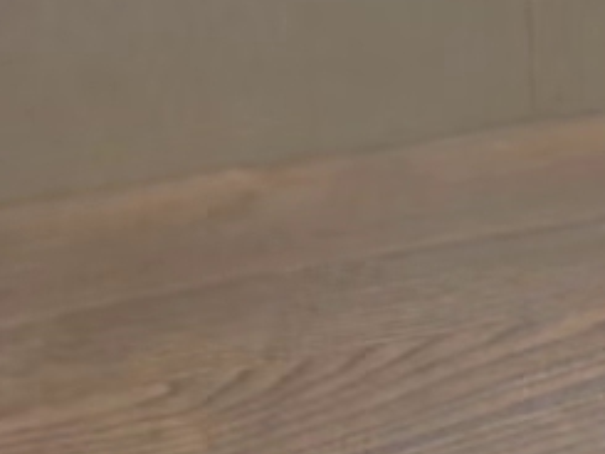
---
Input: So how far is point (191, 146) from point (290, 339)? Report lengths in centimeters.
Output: 24.2
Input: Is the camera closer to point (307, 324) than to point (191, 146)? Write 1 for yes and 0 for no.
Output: 1
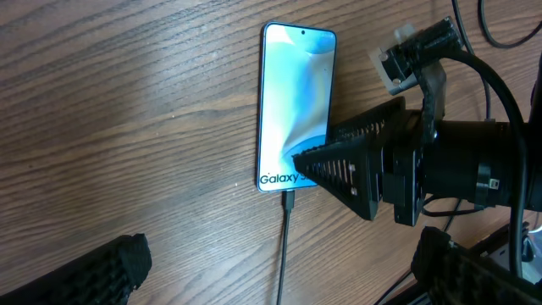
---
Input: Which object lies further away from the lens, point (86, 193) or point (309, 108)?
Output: point (309, 108)
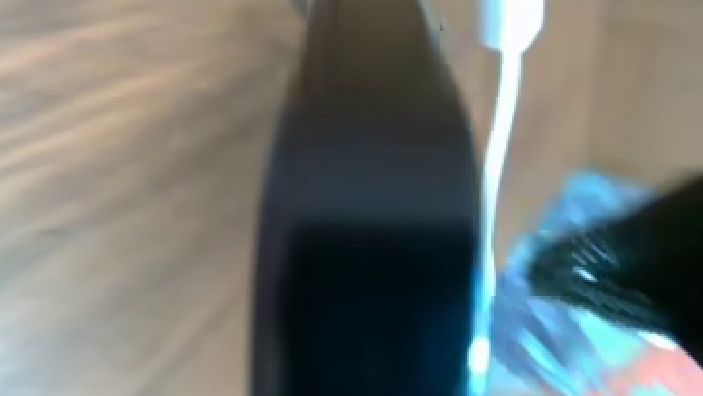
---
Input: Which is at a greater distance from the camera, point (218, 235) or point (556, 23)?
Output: point (556, 23)
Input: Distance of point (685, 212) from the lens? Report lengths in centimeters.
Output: 24.8
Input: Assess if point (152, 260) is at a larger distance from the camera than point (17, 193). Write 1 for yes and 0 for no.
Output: 1
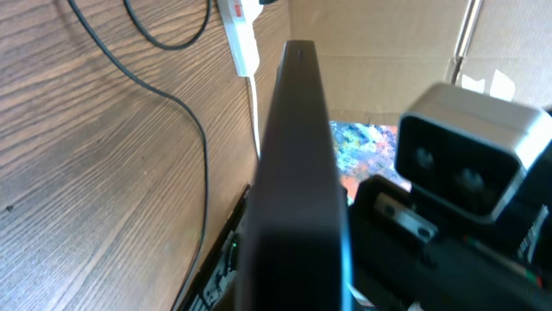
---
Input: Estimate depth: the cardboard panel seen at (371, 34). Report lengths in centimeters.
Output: 73.4
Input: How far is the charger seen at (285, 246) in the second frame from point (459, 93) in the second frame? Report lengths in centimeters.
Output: 30.5
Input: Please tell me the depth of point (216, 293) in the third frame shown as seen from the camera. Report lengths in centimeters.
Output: 34.8
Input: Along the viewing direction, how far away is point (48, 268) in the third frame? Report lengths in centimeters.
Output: 25.5
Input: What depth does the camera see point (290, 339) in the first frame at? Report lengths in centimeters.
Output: 42.2
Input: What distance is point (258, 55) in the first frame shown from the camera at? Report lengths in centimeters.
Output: 59.0
